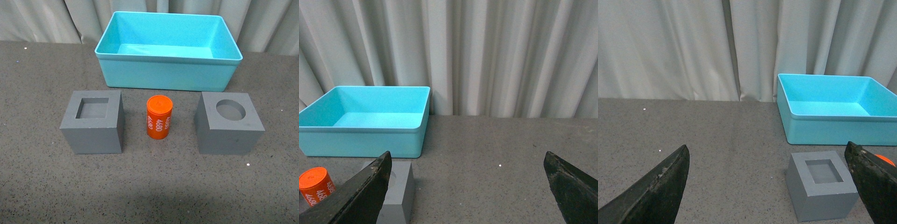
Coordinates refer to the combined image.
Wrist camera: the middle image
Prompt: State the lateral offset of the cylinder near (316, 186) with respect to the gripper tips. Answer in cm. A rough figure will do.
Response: 23 to the left

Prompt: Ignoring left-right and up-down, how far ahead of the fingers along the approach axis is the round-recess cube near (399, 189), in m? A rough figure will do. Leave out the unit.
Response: 0.12

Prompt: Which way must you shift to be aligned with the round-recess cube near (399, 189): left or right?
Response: left

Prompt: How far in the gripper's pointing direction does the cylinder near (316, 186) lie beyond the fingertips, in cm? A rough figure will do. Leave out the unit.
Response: 13

